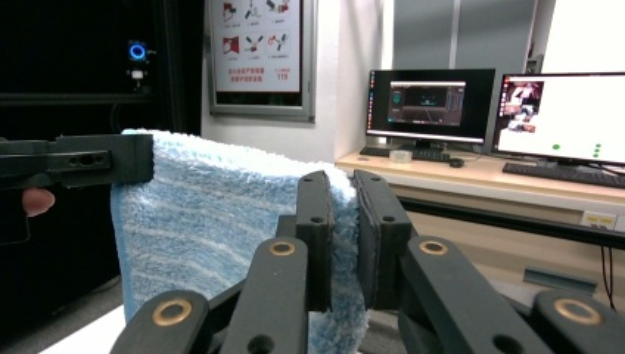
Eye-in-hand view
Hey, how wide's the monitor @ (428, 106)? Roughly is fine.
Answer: 36 cm
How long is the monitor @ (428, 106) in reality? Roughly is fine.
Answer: 60 cm
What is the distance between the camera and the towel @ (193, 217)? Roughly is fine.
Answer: 16 cm
